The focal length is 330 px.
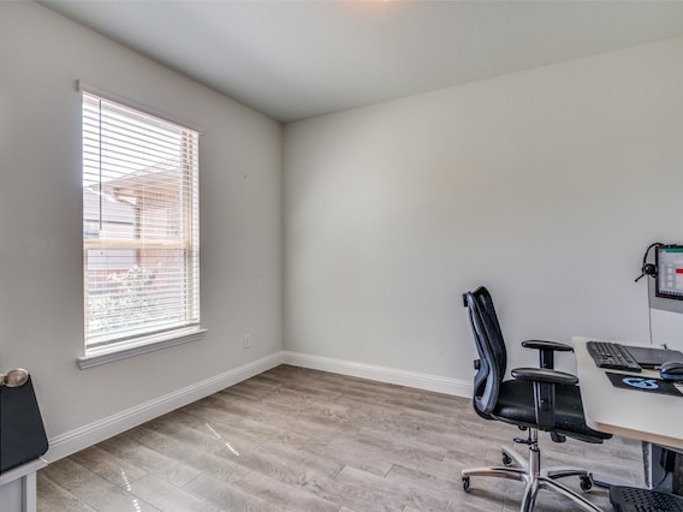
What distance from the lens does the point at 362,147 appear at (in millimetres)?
3346

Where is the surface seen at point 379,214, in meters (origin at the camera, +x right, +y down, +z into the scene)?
(0.37, -0.41, 3.27)

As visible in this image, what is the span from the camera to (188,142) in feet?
9.21

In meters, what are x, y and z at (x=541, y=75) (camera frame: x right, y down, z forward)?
(1.57, -1.42, 2.62)

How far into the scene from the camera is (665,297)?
2.06 m

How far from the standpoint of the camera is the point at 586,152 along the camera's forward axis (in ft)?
8.19

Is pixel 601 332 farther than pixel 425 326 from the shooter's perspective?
No

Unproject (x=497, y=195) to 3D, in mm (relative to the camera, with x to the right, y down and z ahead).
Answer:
(1298, -506, 2781)

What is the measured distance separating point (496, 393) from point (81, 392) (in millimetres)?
2443

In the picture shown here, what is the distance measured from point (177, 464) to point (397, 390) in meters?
1.84

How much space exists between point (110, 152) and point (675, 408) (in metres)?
3.17

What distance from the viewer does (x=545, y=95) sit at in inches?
103

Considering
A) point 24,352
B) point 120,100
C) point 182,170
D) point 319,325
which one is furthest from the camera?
point 319,325

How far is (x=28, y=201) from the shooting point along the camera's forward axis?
190 cm

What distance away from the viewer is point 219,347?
3.05m

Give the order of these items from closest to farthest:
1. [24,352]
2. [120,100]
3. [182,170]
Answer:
[24,352]
[120,100]
[182,170]

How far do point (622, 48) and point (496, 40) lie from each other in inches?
37.0

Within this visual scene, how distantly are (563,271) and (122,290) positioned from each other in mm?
3269

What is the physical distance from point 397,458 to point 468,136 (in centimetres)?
253

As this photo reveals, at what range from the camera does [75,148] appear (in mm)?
2076

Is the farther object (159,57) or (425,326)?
(425,326)

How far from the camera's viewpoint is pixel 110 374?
2.26 meters

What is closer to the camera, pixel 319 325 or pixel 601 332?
pixel 601 332
